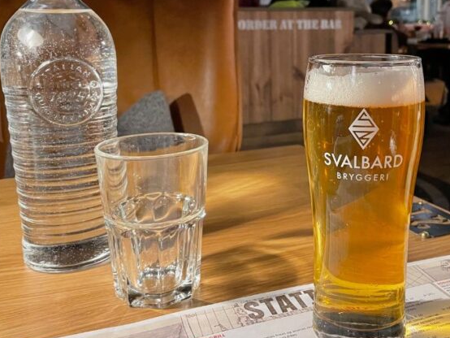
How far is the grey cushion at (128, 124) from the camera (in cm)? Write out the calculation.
Edges: (5, 156), (170, 109)
True size ≈ 37.9 cm
Size in the image = √((170 - 5)² + (156 - 109)²) = 172 px
Focal length ≈ 520 px
Depth = focal length · true size / size in the image = 520 · 37.9 / 172 = 114.6 cm
